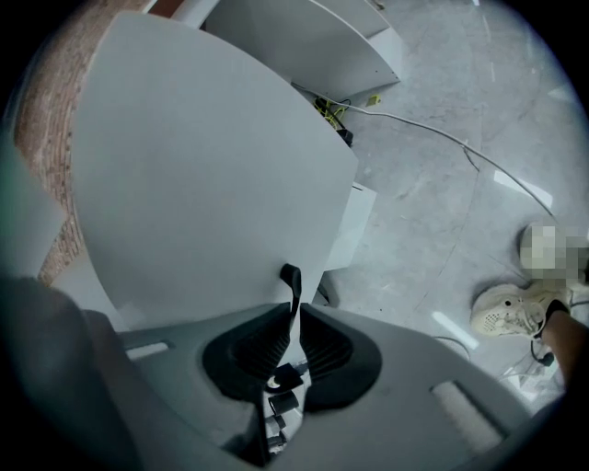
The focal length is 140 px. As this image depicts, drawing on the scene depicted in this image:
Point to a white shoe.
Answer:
(511, 307)

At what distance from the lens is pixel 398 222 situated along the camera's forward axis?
16.94 inches

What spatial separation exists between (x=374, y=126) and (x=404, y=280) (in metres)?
0.641

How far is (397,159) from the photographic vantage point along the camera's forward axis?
0.410m

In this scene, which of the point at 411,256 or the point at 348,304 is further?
the point at 348,304

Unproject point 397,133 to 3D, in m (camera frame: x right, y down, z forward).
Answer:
(0.400, -0.398, 0.388)

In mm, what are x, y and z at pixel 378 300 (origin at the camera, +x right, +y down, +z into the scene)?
(344, 251, 481)

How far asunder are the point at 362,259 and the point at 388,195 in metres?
0.283

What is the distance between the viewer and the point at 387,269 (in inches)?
18.17

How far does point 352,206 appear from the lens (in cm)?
47.4

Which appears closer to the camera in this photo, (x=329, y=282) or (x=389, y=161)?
(x=389, y=161)

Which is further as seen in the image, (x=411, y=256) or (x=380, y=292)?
(x=380, y=292)

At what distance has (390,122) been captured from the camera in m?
0.399

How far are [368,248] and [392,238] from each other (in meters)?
0.111

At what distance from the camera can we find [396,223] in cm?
43.5

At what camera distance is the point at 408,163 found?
0.376 metres

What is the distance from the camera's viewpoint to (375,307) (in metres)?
0.488

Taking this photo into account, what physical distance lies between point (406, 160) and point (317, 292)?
0.707 meters
